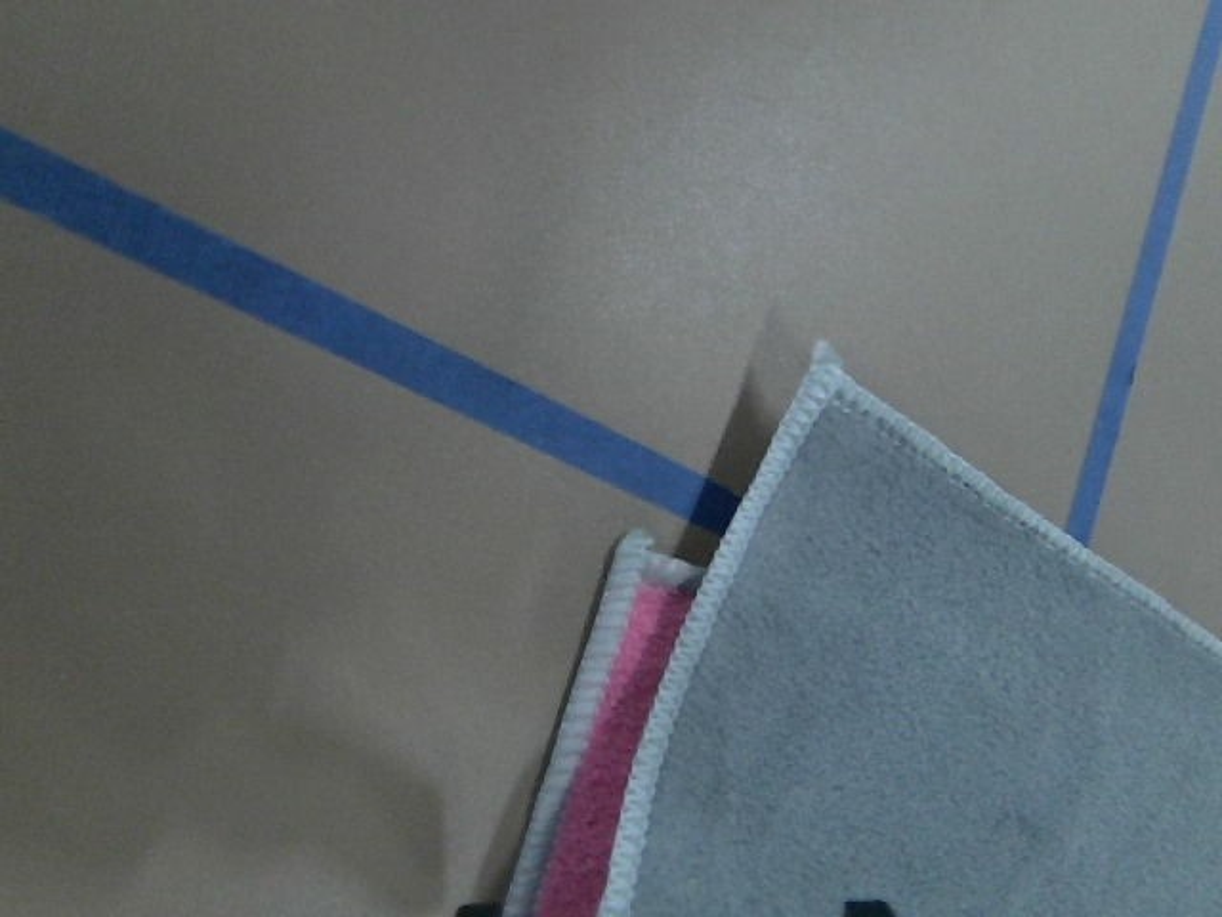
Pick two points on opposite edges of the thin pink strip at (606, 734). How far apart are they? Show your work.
Physical size ≈ 1.7 cm
Endpoints: (559, 720), (638, 744)
Size in the image = sqrt((638 - 559)^2 + (744 - 720)^2) = 83 px
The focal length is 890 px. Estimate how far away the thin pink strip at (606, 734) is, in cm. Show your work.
Depth = focal length * physical size / size in the image = 890 * 1.7 / 83 = 18.2 cm
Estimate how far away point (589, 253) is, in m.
0.175
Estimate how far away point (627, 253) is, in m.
0.179
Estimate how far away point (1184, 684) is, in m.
0.249
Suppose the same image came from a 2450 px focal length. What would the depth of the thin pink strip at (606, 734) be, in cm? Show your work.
Depth = focal length * physical size / size in the image = 2450 * 1.7 / 83 = 50.2 cm
